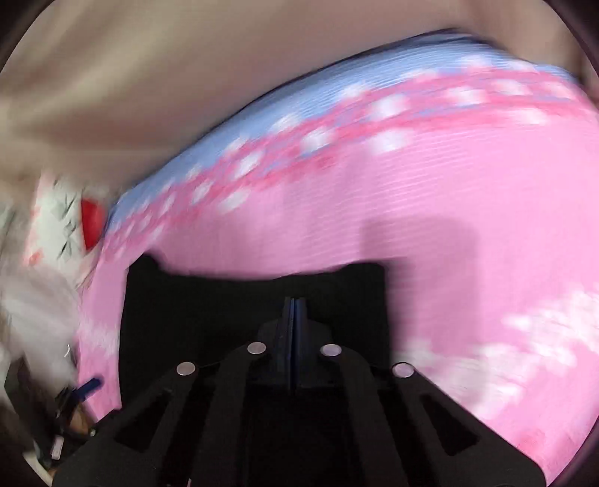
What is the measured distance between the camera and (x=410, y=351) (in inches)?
5.03

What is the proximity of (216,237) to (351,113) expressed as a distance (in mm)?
217

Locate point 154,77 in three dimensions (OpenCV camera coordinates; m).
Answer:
(-0.184, -0.213, 0.192)

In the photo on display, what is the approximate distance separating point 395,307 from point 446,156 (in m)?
0.139

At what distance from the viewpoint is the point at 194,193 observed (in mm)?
333

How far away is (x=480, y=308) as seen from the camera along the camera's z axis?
0.114m

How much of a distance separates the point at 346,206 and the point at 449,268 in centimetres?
10.0

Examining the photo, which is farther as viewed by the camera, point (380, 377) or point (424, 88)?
point (424, 88)

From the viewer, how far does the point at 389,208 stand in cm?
17.4

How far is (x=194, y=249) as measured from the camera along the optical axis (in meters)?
0.275

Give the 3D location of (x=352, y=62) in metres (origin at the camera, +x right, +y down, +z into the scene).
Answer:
(0.080, -0.271, 0.258)

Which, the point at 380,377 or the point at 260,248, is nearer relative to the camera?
the point at 380,377

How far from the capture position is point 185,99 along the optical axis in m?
0.256

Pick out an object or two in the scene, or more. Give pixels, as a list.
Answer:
- black pants (206, 306)

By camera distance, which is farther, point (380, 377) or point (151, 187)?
point (151, 187)

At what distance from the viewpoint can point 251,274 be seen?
215 millimetres

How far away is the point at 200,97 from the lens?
0.262 meters

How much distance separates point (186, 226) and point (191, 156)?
0.178 m
